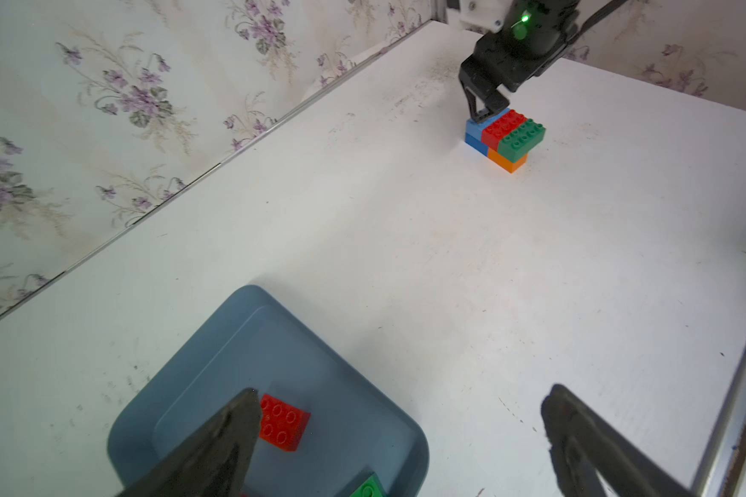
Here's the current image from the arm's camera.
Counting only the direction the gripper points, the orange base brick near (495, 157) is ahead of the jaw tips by 373 mm.
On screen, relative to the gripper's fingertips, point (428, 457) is lower.
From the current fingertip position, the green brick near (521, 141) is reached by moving 163 mm to the right, 20 mm up and 350 mm forward.
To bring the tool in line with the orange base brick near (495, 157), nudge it right.
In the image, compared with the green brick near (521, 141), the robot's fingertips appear lower.
